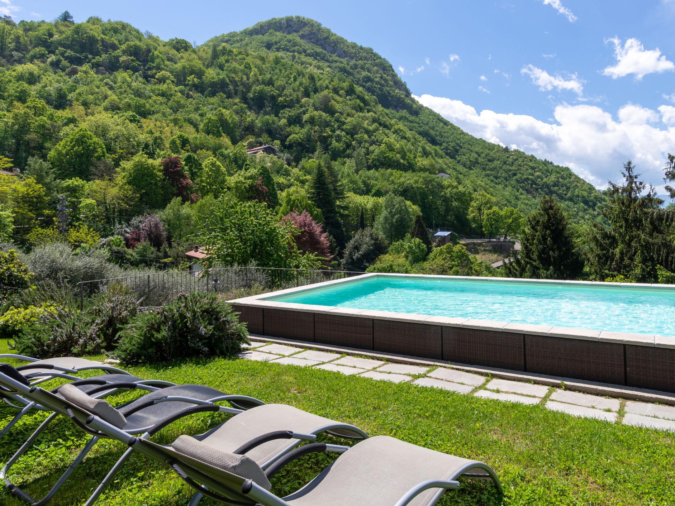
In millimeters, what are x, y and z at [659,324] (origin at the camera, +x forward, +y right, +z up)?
(8559, 6301, -1393)

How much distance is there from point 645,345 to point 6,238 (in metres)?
30.8

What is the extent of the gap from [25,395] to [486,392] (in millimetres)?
4200

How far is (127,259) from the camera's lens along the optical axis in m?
32.7

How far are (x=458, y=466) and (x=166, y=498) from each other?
5.86 feet

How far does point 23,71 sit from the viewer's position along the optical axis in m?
68.7

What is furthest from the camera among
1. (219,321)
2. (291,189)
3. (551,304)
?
(291,189)

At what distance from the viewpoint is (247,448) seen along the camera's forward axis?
2144 mm

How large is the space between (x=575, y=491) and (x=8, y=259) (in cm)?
1358

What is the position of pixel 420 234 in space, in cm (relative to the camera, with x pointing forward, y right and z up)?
(5999, 1143, 260)

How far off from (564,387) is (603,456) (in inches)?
80.8

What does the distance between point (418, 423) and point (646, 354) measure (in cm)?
297

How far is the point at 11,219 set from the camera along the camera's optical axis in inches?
1137

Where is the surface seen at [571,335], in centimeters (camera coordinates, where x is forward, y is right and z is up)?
(518, 278, -98)

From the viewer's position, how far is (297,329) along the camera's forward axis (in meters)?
7.39

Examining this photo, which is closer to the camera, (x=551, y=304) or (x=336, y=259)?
(x=551, y=304)

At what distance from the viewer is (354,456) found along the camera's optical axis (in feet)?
7.21

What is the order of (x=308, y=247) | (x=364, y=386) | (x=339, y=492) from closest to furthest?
(x=339, y=492) → (x=364, y=386) → (x=308, y=247)

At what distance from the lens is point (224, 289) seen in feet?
37.6

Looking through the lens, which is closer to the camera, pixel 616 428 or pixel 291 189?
pixel 616 428

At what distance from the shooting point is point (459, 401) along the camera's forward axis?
425 centimetres

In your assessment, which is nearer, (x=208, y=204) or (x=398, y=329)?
(x=398, y=329)

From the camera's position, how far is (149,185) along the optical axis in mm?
50869
